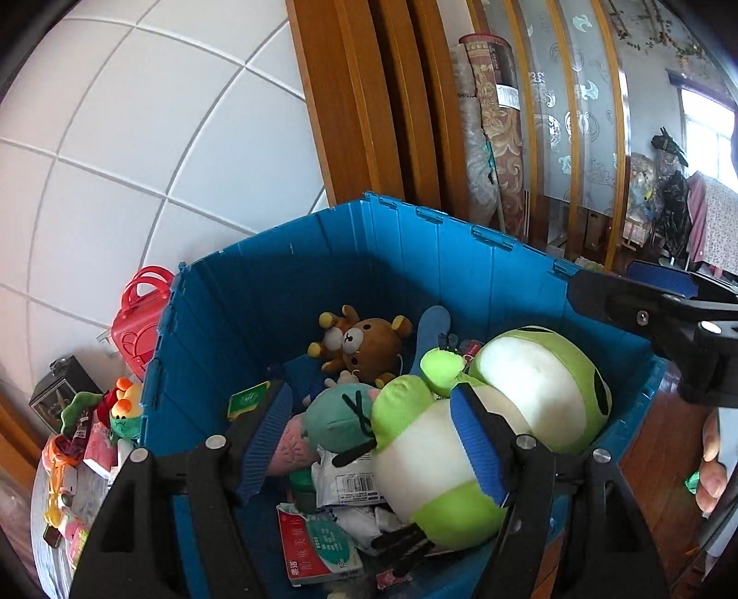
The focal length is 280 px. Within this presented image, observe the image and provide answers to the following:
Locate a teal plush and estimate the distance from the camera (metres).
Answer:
(337, 415), 0.248 metres

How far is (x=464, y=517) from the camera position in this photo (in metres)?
0.128

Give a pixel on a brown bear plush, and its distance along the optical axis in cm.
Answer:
[365, 341], 50.2 cm

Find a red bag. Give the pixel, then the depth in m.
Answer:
[139,318], 0.491 m

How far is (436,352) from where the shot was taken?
21.2 cm

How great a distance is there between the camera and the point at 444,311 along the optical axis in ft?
1.382

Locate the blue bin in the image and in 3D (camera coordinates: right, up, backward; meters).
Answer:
(277, 300), at (-0.183, 0.023, -0.555)

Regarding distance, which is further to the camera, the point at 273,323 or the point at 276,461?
the point at 273,323

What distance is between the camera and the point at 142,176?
0.498m

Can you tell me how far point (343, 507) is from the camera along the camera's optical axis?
20.2cm

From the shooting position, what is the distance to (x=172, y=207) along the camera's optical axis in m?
0.587

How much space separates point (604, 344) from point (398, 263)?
1.233 ft

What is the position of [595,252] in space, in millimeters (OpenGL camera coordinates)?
(2285, 596, -2114)

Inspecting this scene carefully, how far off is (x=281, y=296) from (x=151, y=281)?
1.022ft

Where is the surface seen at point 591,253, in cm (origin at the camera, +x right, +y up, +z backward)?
(221.0, 57.4, -211.1)

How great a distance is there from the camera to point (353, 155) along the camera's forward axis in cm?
68.8

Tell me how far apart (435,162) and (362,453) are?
0.851 m

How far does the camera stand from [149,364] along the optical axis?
0.672 feet

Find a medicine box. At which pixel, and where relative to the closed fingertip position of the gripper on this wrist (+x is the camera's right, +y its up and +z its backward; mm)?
[318, 549], offset (-47, -194, -69)

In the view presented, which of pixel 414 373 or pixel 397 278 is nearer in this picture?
pixel 414 373

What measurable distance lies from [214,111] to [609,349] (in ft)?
2.976

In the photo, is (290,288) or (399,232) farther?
(290,288)
